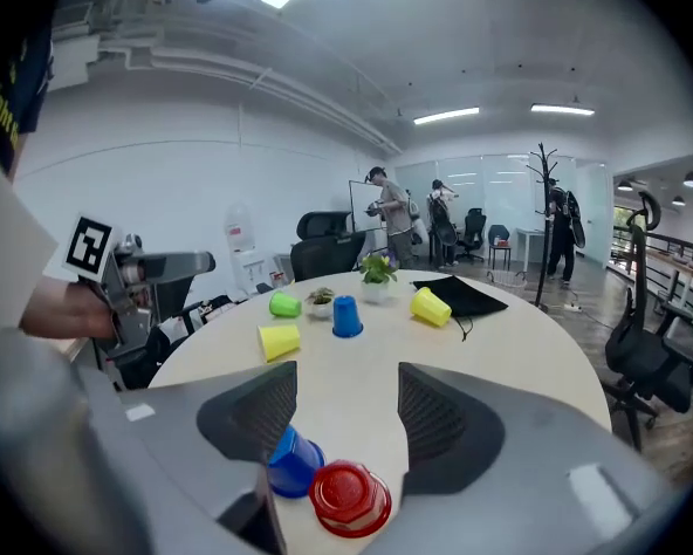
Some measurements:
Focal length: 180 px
Which has more distance from the camera: the surface at [219, 179] or the surface at [455, 345]?
the surface at [219, 179]
Kindly provide the distance between the surface at [427, 201] and the surface at [219, 179]. Report lengths in meters.
3.21 metres
Check whether the distance from the camera to the surface at [293, 238] is below 1.2 metres. (yes/no)
no
